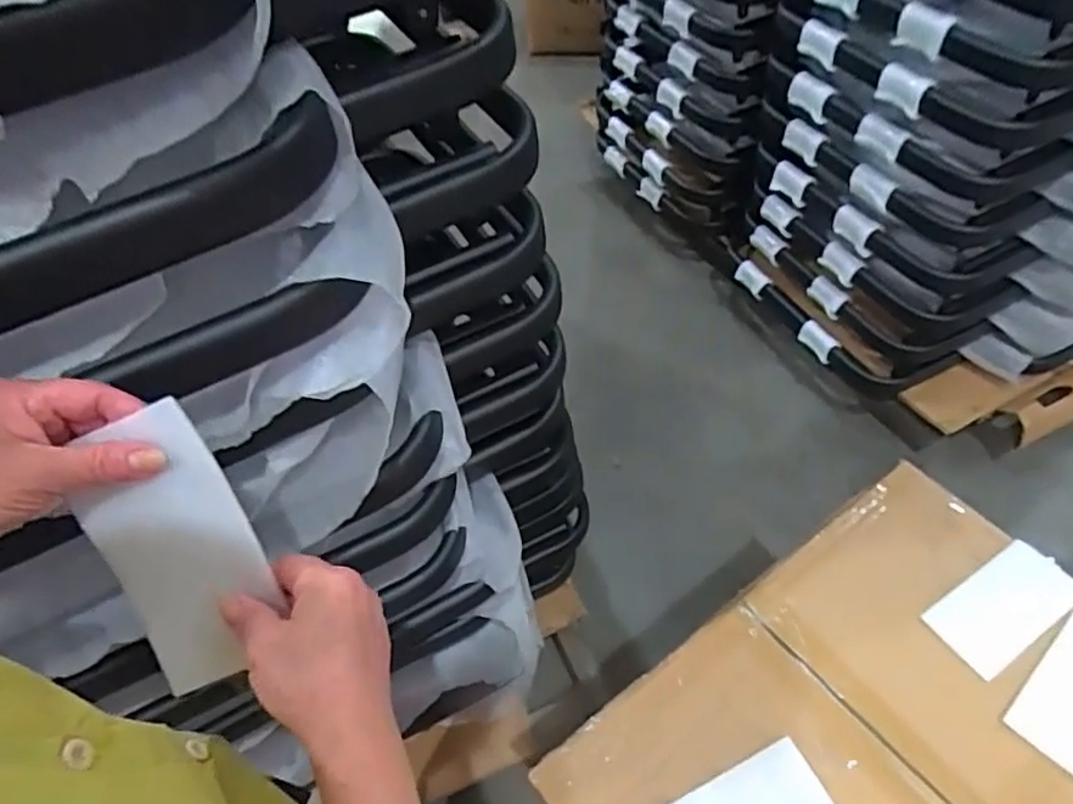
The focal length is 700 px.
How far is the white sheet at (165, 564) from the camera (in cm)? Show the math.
Edges: (105, 425), (242, 671)
True size ≈ 14.6 cm
Apparent size = √((242 − 105)² + (671 − 425)²) = 282 px
Distance = focal length × true size ÷ apparent size = 700 × 14.6 ÷ 282 = 36.2 cm
